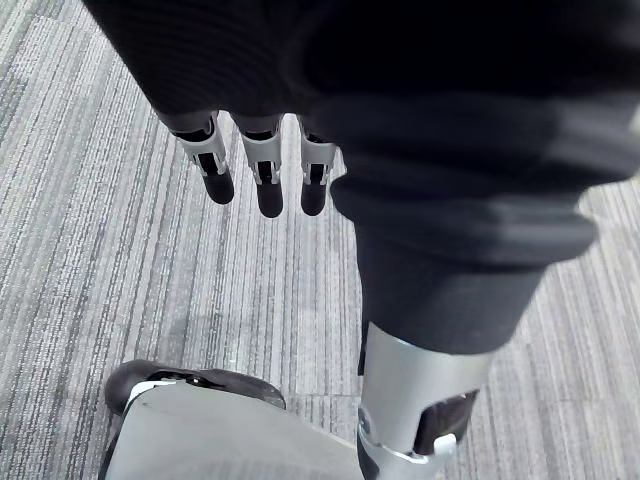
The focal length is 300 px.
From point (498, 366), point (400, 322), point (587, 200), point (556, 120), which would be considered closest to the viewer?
point (556, 120)

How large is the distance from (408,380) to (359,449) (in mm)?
42

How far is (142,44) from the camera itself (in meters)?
0.063

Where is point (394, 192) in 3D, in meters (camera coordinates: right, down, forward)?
(0.013, -0.011, 0.060)

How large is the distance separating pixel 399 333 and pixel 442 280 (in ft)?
0.058

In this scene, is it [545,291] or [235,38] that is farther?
[545,291]

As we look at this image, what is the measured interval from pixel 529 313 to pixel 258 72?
61.6cm

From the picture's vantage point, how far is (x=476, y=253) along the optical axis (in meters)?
0.055

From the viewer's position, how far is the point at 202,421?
20.1cm

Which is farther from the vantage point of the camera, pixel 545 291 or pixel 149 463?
pixel 545 291

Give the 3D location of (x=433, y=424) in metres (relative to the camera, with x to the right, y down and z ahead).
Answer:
(0.028, 0.046, 0.079)

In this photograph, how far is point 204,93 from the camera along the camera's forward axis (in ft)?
0.249

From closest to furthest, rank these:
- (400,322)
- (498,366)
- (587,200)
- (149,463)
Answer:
(400,322)
(149,463)
(498,366)
(587,200)

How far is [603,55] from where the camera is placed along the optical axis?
0.136 feet

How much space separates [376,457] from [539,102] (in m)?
0.097

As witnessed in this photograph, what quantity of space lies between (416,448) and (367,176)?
0.075m

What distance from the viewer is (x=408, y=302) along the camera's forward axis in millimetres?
65

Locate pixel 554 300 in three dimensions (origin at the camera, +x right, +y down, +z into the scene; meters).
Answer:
(0.429, 0.098, 0.571)

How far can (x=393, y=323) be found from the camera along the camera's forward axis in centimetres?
7.0

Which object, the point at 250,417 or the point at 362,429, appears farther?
the point at 250,417

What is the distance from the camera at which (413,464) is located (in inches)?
3.44

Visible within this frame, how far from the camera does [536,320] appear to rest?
53.7 cm

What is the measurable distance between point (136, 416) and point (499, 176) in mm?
292
